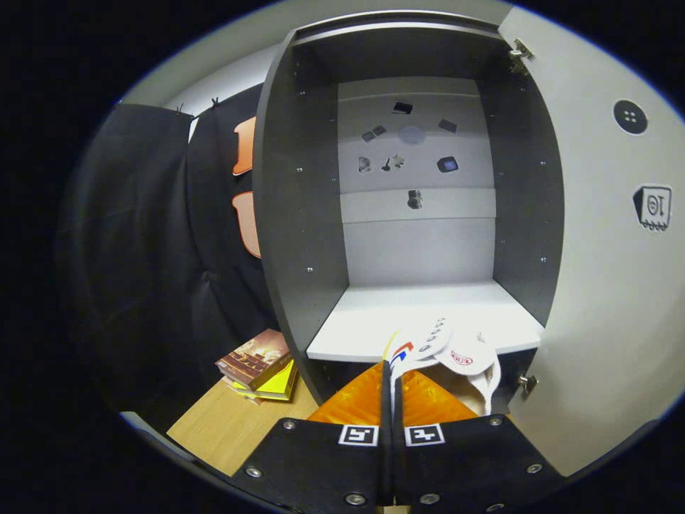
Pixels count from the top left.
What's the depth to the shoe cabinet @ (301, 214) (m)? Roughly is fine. Its depth is about 0.33 metres.
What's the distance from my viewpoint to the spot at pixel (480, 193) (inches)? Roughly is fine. The depth is 17 inches.
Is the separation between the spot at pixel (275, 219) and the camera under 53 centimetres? yes
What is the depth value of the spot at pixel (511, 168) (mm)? Roughly 317 millimetres from the viewpoint.
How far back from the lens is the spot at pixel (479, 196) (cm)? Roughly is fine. 44 centimetres or so.
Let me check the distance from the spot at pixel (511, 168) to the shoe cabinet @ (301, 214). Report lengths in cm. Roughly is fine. It's about 38 centimetres.
